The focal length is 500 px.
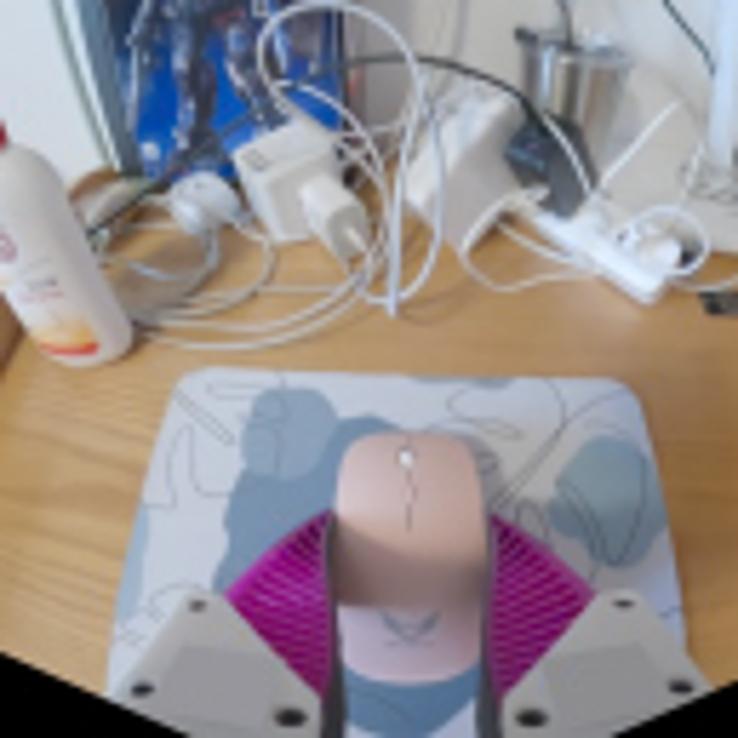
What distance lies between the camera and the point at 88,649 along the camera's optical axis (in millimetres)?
189

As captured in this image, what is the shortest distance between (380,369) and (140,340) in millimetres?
160

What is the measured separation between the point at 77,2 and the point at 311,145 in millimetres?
274

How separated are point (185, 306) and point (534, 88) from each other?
286 millimetres

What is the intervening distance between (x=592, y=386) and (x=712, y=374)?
0.289 ft

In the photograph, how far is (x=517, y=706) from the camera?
0.222 ft

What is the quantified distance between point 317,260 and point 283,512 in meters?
0.179

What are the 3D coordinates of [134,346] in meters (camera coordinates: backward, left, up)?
(-0.304, 0.154, 0.012)

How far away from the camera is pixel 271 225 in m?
0.344

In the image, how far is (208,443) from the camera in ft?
0.847

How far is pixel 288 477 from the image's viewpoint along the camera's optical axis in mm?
244

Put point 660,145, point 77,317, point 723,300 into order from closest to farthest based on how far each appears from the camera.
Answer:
point 77,317, point 723,300, point 660,145

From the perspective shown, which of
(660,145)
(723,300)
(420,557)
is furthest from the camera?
(660,145)

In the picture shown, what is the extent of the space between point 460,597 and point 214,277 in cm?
27.4

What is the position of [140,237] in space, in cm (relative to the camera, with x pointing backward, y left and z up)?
(-37.6, 19.2, 10.5)

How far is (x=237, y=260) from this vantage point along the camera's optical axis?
34.6 centimetres

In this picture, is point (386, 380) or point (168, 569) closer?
point (168, 569)

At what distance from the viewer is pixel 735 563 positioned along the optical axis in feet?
0.620

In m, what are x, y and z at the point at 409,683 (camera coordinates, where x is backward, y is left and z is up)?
(-0.180, -0.014, -0.133)

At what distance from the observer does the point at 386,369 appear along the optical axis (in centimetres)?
28.2

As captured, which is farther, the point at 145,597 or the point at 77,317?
the point at 77,317

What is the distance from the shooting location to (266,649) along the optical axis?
3.39 inches

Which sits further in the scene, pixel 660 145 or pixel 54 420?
pixel 660 145
